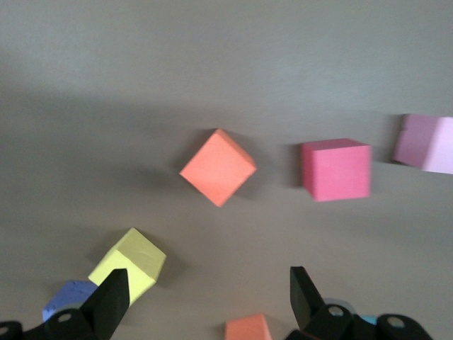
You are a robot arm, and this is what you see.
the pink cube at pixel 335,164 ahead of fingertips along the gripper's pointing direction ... 14 cm
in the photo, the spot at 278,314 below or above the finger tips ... below
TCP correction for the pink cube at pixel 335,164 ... right by 13 cm, then up by 5 cm
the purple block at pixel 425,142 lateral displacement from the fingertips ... right by 23 cm
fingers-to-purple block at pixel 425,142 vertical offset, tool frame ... up by 8 cm
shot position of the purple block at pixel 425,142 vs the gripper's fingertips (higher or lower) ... higher
